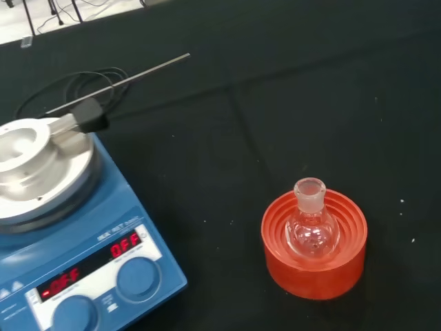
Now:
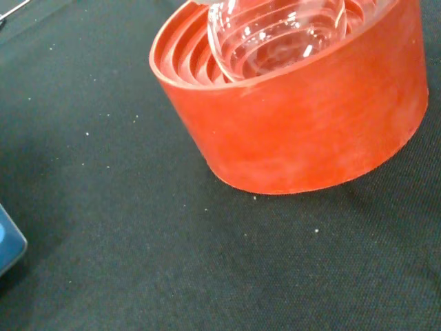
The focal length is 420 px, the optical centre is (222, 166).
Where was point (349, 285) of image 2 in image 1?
out of view
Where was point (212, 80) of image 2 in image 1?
[282, 241]
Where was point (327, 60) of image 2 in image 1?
[327, 271]
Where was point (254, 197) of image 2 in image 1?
[286, 292]
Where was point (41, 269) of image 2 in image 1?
[190, 295]
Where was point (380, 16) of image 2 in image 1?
[347, 261]
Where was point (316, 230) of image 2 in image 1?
[308, 316]
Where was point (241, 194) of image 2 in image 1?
[281, 289]
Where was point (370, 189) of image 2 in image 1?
[330, 306]
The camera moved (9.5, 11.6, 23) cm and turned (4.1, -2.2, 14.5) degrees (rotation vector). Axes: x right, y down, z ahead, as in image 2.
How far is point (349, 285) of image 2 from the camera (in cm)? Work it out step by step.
Same point in image 1: out of view, so can't triangulate
Estimated depth ~ 12.2 cm
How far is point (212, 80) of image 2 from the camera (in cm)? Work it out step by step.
Same point in image 1: (282, 241)
Lens distortion: small
With the camera's turn undone = (282, 241) rotated by (-4.1, 2.2, -14.5) degrees = (320, 253)
Disparity in y = 253 - 80 = 173 px
Pixels from centre = 253 - 166 = 87 px
Depth = (focal length * move down - pixels from centre * move ahead) / disparity = (420 * 11.6 - 87 * 23) / 173 = (4872 - 2001) / 173 = 2871 / 173 = 16.6 cm
